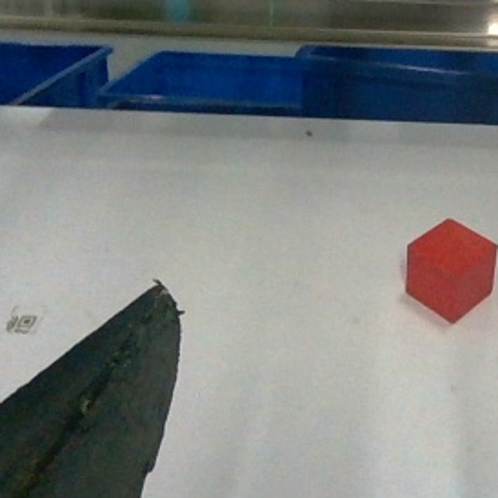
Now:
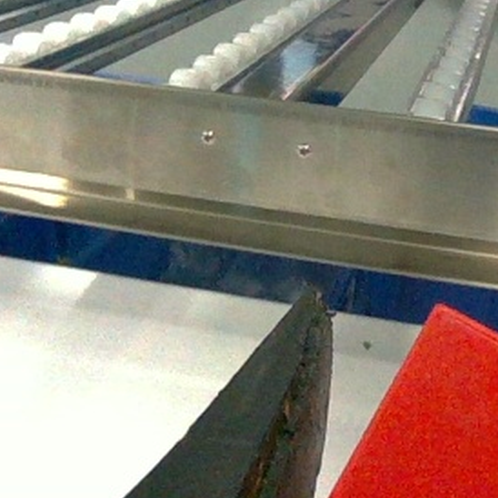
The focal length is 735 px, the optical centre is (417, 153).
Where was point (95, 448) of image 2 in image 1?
[75, 212]
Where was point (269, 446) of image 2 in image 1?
on the gripper
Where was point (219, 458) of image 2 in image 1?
on the gripper
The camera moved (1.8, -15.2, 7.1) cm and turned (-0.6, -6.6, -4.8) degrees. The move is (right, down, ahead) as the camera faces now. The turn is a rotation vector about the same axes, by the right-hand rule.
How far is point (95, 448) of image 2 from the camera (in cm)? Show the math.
Same point in image 1: (75, 212)
Lens distortion: small
Corrected for the turn = (75, 212) rotated by (0.6, 6.6, 4.8) degrees = (170, 178)
Parallax in y = 178 - 448 = -270 px
Pixels from centre = 178 - 153 = 25 px
Depth = (focal length · move down - pixels from centre · move ahead) / parallax = (735 · (-15.2) - 25 · 7.1) / (-270) = (-11172 - 177.5) / (-270) = -11349.5 / (-270) = 42.0 cm
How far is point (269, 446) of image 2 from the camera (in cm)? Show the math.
Same point in image 1: it moves with the camera, so can't triangulate
Estimated depth ≈ 6.9 cm
